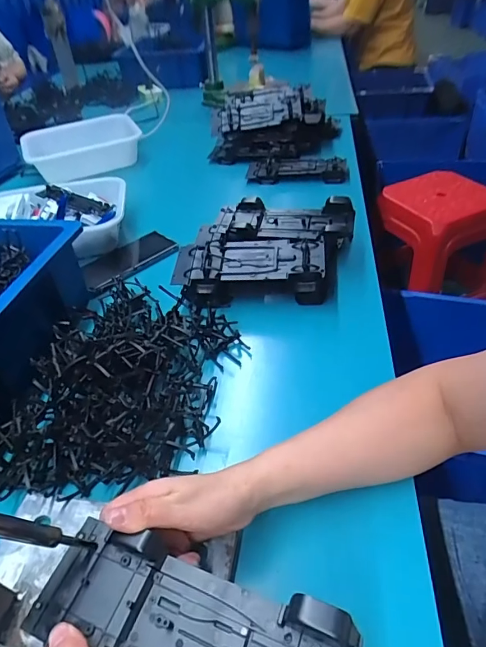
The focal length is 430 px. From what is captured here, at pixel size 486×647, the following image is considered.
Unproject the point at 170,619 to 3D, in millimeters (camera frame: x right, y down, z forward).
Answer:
(-43, 178, 256)

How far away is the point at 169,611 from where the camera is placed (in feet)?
0.850

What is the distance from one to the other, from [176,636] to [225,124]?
0.851 meters

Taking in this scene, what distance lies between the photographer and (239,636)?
24.4 cm

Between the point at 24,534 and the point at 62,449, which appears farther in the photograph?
the point at 62,449

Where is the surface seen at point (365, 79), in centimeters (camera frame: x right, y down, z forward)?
(43.4, -87.0, 151.6)

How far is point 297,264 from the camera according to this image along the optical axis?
0.513m

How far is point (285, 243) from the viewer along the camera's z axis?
54.0 centimetres

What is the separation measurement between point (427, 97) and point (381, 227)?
30.12 inches

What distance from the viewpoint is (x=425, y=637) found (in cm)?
29.9

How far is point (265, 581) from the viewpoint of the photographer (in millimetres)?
330

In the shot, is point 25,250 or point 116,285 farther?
point 116,285

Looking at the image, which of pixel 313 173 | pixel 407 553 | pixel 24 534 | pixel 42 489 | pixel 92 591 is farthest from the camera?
pixel 313 173

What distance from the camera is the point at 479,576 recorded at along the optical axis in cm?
45.1

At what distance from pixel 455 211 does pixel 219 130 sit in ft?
2.257

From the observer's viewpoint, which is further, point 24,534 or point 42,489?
point 42,489

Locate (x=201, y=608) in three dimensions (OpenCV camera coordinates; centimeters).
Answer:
(-2.5, 17.3, 25.7)

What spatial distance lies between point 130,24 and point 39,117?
80.0cm

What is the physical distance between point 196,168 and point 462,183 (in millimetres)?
800

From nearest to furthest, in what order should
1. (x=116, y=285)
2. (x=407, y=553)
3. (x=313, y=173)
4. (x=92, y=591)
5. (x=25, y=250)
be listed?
(x=92, y=591)
(x=407, y=553)
(x=25, y=250)
(x=116, y=285)
(x=313, y=173)

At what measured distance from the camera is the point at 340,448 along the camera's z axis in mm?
329

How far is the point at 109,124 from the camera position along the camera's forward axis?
3.016 ft

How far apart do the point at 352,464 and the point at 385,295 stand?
2.941ft
